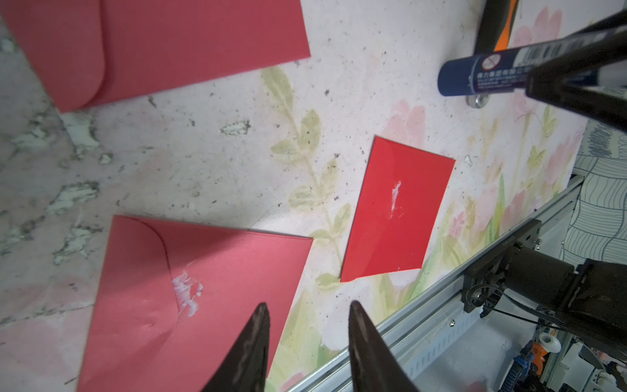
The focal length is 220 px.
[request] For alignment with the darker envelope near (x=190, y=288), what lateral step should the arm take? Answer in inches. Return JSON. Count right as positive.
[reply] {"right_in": -2.6}
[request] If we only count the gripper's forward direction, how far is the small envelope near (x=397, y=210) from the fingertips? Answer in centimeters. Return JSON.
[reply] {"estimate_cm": 10.1}
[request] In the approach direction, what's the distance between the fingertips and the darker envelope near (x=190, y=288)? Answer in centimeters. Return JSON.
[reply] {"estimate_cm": 2.5}
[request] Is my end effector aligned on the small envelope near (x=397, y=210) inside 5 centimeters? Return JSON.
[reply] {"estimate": false}
